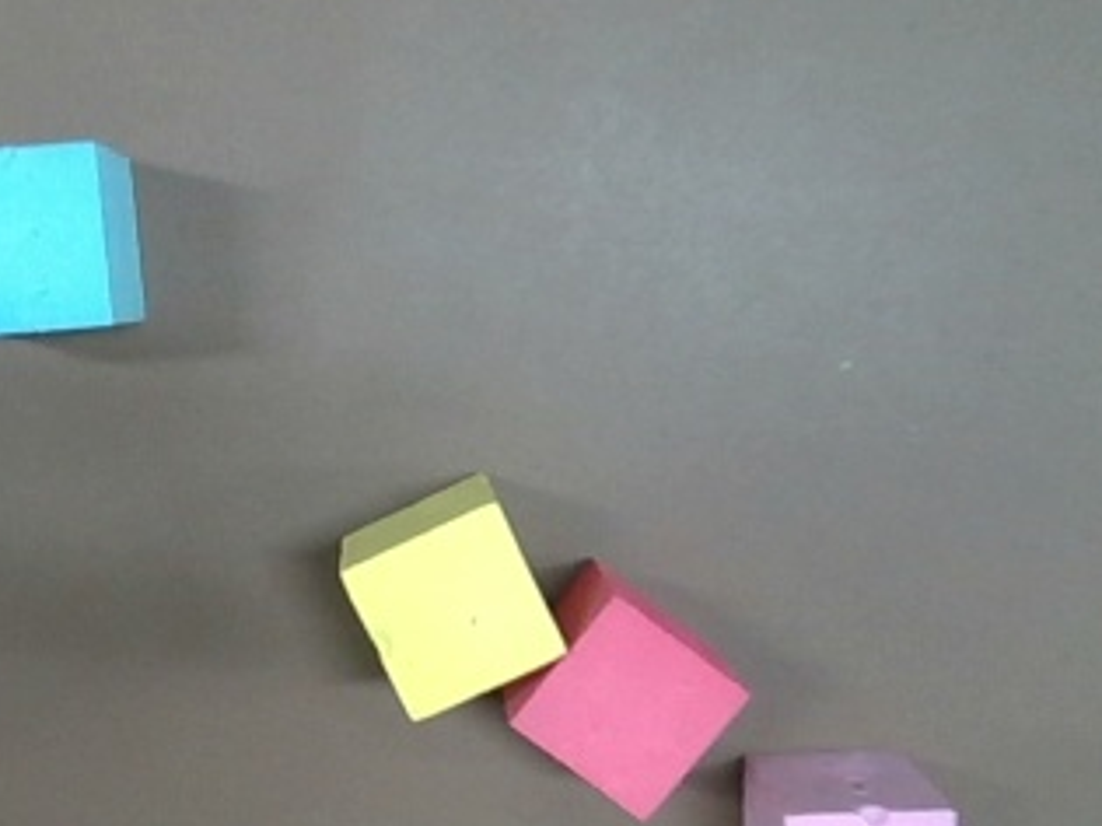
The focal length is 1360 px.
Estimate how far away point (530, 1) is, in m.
0.482
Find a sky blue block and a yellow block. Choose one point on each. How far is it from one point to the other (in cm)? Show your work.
Sky blue block: at (29, 222), depth: about 43.5 cm
Yellow block: at (442, 589), depth: about 45.2 cm
Gap across the image: about 17.9 cm
Depth gap = 45.2 - 43.5 = 1.7 cm
Straight-line distance = sqrt(gap across the image^2 + depth gap^2) = sqrt(17.9^2 + 1.7^2) = 18.0 cm
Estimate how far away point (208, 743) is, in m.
0.526
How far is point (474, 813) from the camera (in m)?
0.530
